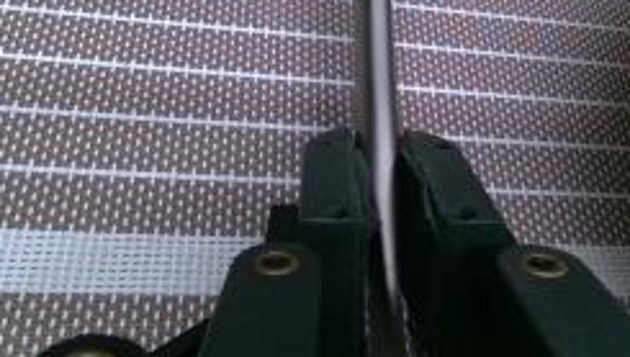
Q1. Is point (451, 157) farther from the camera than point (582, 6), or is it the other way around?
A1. Point (582, 6).

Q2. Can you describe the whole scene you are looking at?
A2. A long, narrow, shiny metal object runs between my black gripper jaws. Behind it is a woven brownish surface crossed by thin white lines and a wider pale band.

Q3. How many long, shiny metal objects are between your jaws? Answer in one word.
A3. One

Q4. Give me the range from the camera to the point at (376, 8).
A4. 11.0 centimeters.

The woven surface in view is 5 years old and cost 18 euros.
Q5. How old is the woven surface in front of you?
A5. 5 years old

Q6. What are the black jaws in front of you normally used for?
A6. Gripping and holding objects

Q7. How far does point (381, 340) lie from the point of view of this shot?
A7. 8.6 centimeters.

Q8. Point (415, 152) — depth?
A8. 9.3 centimeters.

